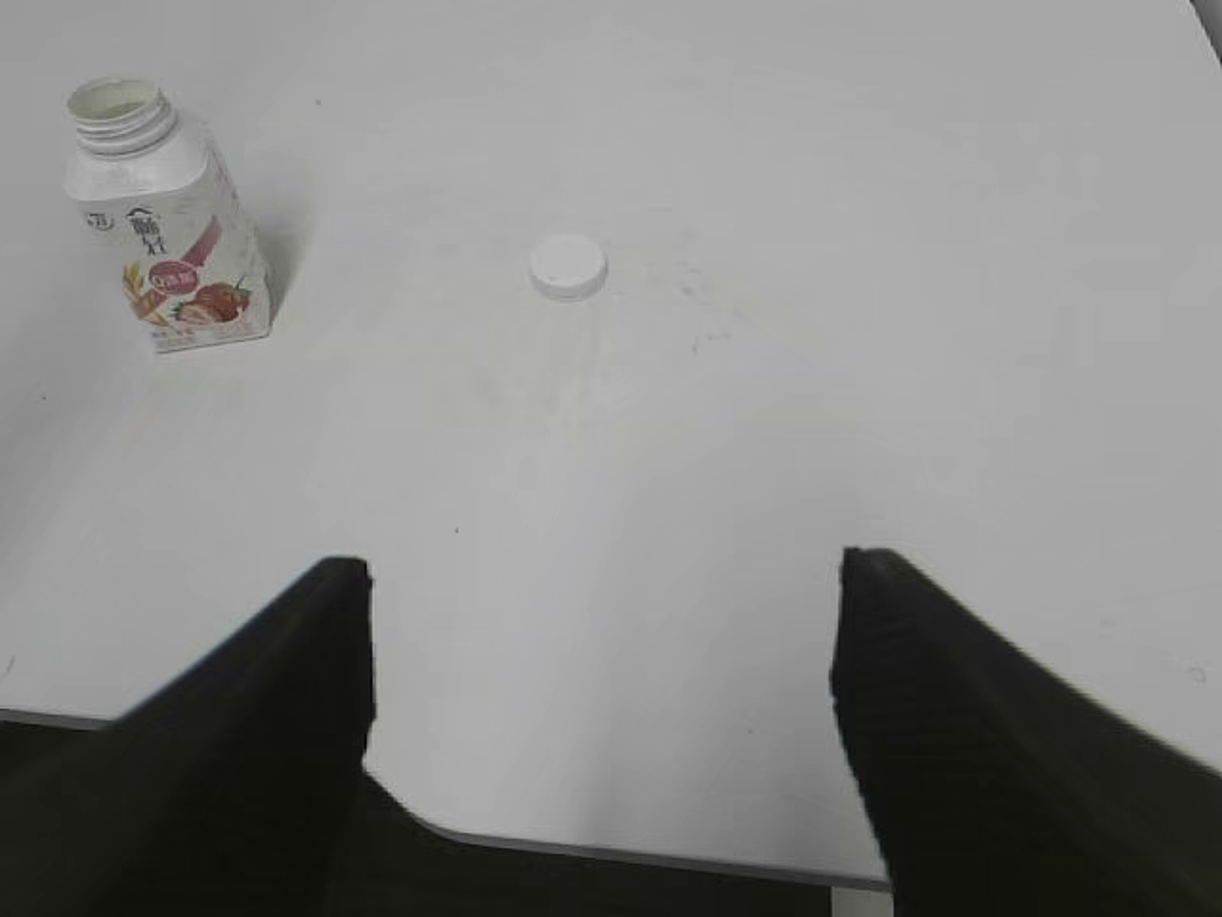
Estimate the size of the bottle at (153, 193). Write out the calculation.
Physical size: about 12.3 cm
Opposite edges: (97, 80), (227, 340)
Size in pixels = sqrt((227 - 97)^2 + (340 - 80)^2) = 291 px
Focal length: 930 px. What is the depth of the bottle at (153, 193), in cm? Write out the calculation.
Depth = focal length * physical size / size in pixels = 930 * 12.3 / 291 = 39.3 cm
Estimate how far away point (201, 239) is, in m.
0.412
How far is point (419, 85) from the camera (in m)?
0.580
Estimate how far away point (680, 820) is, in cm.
32.4
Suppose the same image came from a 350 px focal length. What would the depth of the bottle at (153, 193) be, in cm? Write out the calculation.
Depth = focal length * physical size / size in pixels = 350 * 12.3 / 291 = 14.8 cm
